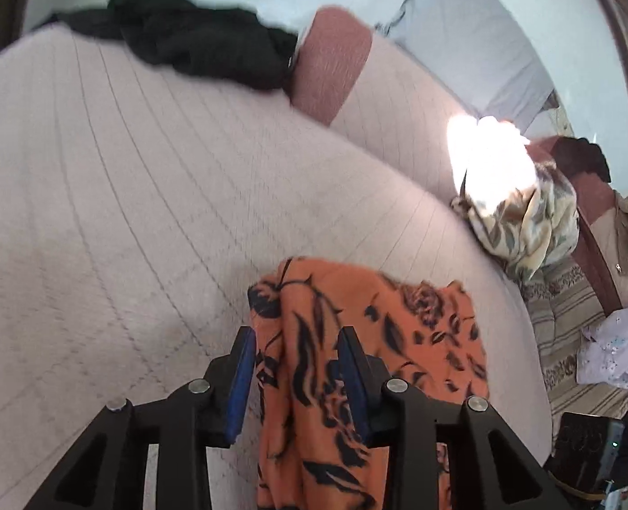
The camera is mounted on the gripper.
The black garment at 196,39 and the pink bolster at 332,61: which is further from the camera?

the pink bolster

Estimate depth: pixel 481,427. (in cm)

5.6 cm

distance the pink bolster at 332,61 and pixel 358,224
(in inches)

14.6 in

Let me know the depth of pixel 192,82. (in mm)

380 mm

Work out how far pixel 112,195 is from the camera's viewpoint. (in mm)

194 mm

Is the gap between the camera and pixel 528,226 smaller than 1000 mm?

yep

